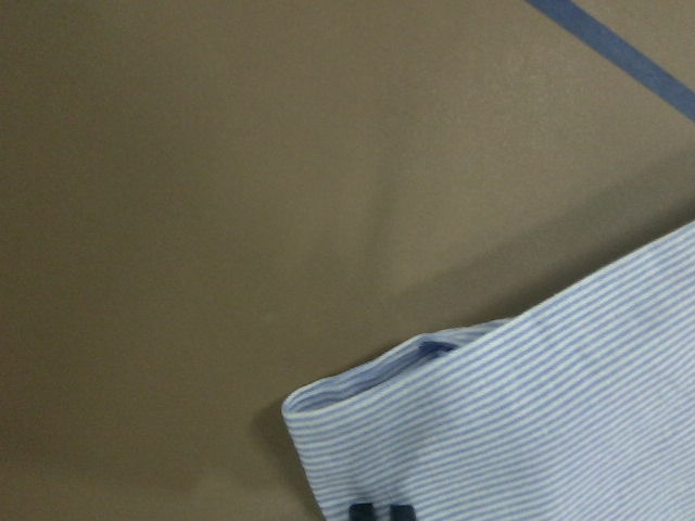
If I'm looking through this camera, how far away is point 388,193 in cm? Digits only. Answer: 15.9
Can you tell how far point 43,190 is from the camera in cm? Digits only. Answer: 13.2
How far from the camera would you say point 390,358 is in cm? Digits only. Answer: 15.4
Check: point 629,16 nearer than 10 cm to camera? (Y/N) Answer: N
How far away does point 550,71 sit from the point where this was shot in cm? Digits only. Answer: 17.3
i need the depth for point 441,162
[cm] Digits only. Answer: 16.3
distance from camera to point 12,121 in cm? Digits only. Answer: 13.0
